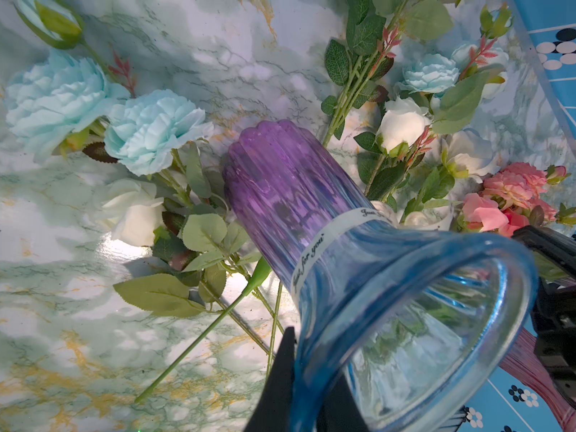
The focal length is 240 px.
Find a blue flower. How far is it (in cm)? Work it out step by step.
Pixel: (158, 120)
Edge pixels: (113, 156), (190, 101)
Size in pixels = √((190 − 113)² + (156 − 101)²) = 95 px
Physical size ≈ 6.5 cm
Distance from the camera = focal length × physical size ÷ size in pixels = 240 × 6.5 ÷ 95 = 16.4 cm
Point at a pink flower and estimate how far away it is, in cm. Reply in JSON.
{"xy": [482, 213], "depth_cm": 39.3}
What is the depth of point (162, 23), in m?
0.197
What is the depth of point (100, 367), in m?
0.265
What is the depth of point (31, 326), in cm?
22.7
